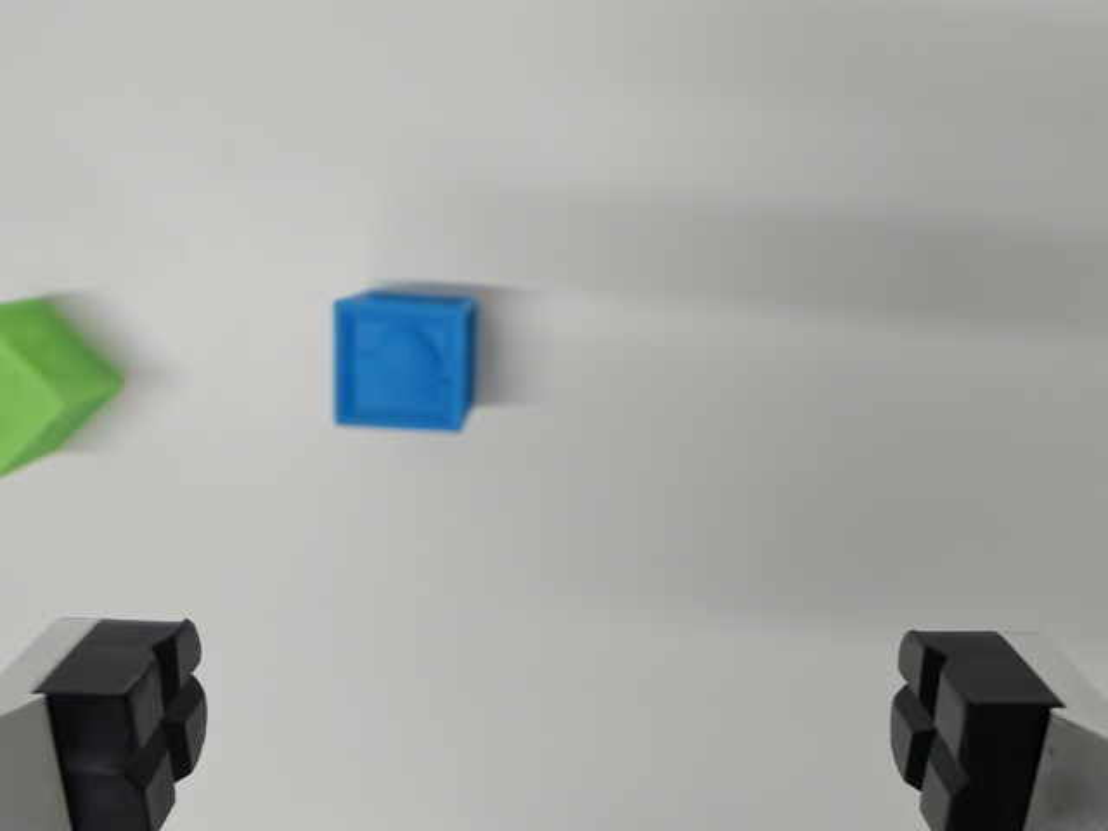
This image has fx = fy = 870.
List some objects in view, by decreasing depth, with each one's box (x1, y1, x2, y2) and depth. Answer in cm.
green cube: [0, 300, 123, 474]; 37.1 cm
blue cube: [334, 291, 476, 431]; 36.7 cm

